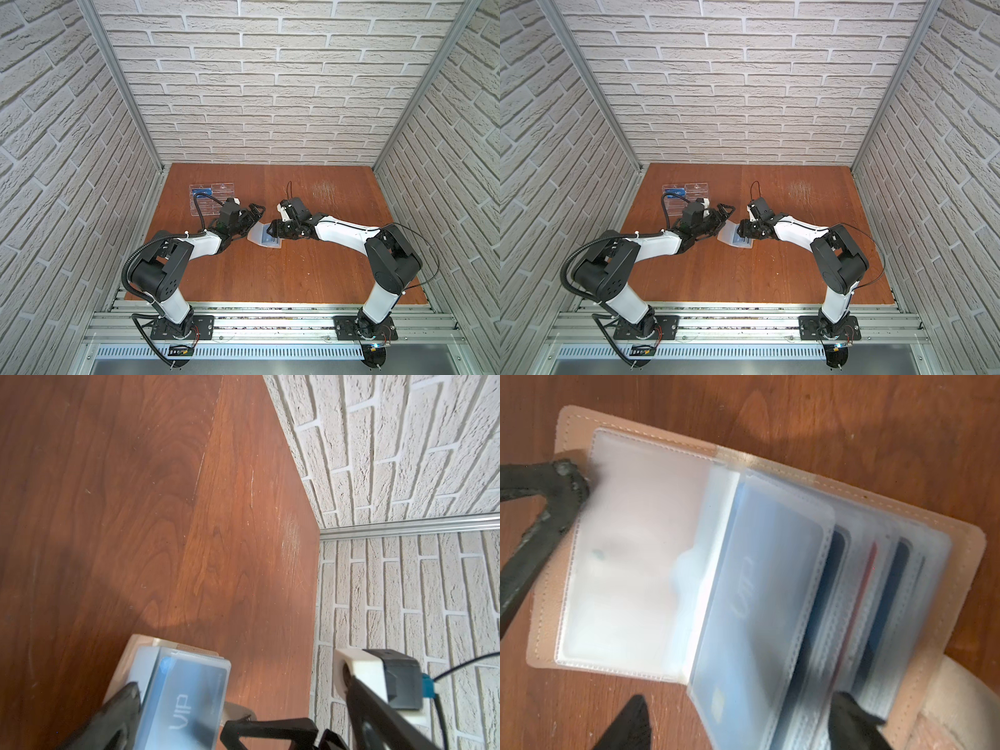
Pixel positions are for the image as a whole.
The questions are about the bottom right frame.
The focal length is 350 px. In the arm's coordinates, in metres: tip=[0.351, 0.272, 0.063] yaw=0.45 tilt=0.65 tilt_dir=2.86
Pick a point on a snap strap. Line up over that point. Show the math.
Snap strap: pixel (976, 749)
Where the gripper would land: (764, 693)
Error right in the image: about 0.058 m
Error up in the image: about -0.019 m
Image right, in the arm's axes = (cos(yaw), sin(yaw)) = (cos(0.45), sin(0.45)) = (0.900, 0.435)
Image up, in the arm's axes = (-sin(yaw), cos(yaw)) = (-0.435, 0.900)
Move = error right * image right + error up * image up = 0.058 * (0.900, 0.435) + (-0.019) * (-0.435, 0.900) = (0.060, 0.008) m
Target = tip + move = (0.351, 0.272) + (0.060, 0.008) = (0.411, 0.280) m
Length of the move = sqrt(0.060^2 + 0.008^2) = 0.061 m
Already lined up (within 0.02 m)? 0.061 >= 0.02, so no
